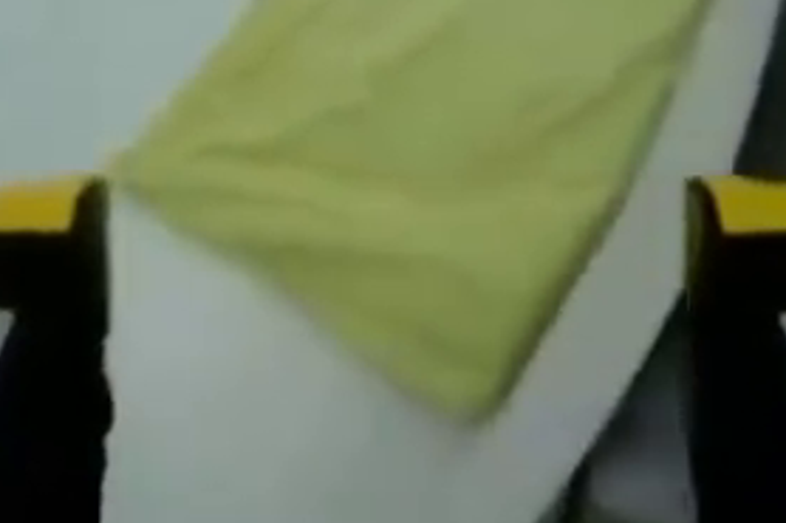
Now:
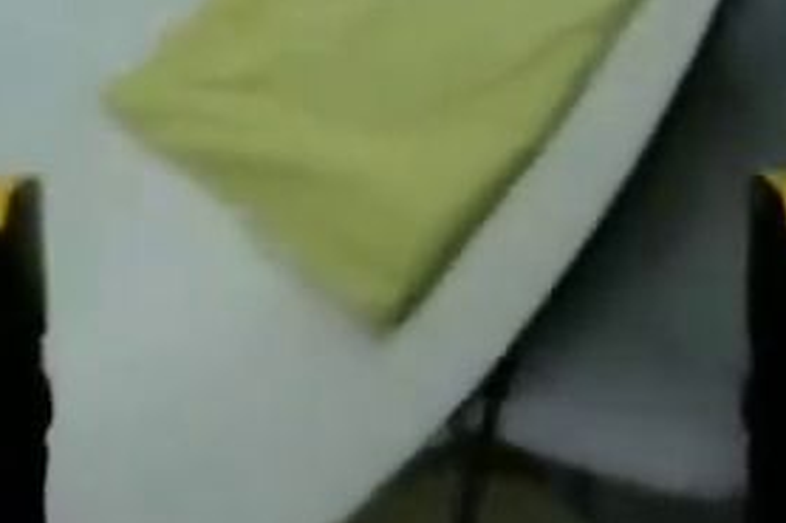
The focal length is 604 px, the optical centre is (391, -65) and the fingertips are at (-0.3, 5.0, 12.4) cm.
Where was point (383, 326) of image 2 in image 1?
[474, 421]
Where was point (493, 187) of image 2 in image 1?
[579, 251]
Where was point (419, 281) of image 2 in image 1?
[510, 366]
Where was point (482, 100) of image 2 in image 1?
[557, 148]
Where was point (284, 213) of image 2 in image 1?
[347, 303]
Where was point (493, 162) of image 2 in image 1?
[577, 222]
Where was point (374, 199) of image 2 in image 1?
[451, 277]
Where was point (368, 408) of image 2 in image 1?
[459, 511]
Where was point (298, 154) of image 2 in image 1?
[354, 231]
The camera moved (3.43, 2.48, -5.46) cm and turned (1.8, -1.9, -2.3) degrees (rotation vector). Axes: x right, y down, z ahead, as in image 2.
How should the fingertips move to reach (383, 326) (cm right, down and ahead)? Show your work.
In image 1: (474, 421)
Lens distortion: too large to triangulate
Estimated depth ~ 23.0 cm
Right of the camera ~ -0.3 cm
Down from the camera ~ 17.6 cm
From the fingertips = (right, down, depth) - fingertips = (-0.3, 17.6, 23.0) - (-0.3, 5.0, 12.4) = (0.0, 12.6, 10.6) cm
Would the fingertips close on that exact spot? no
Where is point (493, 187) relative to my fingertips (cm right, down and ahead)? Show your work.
In image 1: (579, 251)
Lens distortion: too large to triangulate
Estimated depth ~ 28.0 cm
Right of the camera ~ 5.1 cm
Down from the camera ~ 12.6 cm
From the fingertips = (right, down, depth) - fingertips = (5.1, 12.6, 28.0) - (-0.3, 5.0, 12.4) = (5.4, 7.6, 15.6) cm
Would the fingertips close on that exact spot? no
